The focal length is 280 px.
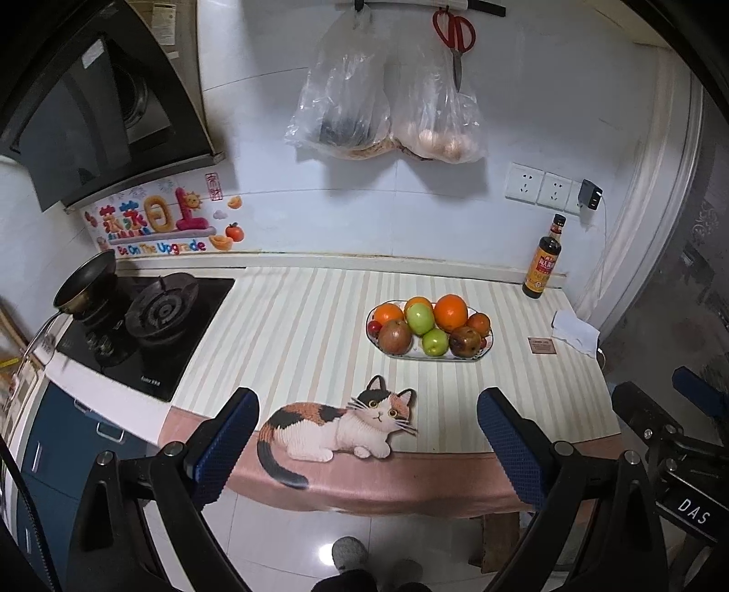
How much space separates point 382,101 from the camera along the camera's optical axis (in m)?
0.41

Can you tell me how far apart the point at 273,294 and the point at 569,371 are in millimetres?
763

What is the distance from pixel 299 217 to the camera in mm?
677

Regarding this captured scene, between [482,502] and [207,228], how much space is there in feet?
3.12

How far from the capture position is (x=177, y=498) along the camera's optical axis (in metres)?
0.05

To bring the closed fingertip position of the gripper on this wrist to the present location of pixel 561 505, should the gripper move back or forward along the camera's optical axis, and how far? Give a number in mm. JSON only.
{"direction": "back", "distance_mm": 86}

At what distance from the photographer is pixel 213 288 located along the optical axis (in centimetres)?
71.6

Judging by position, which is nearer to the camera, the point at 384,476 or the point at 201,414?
the point at 384,476

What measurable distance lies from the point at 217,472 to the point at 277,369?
0.49 meters

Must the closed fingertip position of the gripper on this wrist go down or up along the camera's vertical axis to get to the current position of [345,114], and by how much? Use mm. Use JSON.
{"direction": "up", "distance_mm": 369}

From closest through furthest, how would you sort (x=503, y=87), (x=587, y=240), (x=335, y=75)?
(x=335, y=75) → (x=503, y=87) → (x=587, y=240)

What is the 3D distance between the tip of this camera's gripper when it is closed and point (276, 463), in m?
0.38

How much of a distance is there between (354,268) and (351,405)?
39.6 centimetres

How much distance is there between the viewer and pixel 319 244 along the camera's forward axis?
73.3cm

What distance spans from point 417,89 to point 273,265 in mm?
598

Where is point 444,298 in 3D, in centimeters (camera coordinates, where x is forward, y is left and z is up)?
(58.3, -16.6, 2.3)

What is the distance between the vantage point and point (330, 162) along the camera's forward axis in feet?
1.85

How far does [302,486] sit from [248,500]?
2.919 feet

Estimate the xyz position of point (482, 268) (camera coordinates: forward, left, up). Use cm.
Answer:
(72.0, -32.2, 11.4)

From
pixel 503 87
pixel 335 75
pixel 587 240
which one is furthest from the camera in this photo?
pixel 587 240

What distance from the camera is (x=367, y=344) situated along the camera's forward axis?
58.7cm

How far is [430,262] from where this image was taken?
72.8 centimetres

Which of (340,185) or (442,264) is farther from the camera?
(442,264)

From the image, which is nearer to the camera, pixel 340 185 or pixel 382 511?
pixel 382 511

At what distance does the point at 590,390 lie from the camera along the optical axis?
47.6 centimetres

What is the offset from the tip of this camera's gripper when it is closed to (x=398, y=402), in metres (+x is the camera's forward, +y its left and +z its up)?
(0.362, -0.060, -0.135)

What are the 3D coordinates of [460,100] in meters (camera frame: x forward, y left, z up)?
(0.372, -0.168, 0.370)
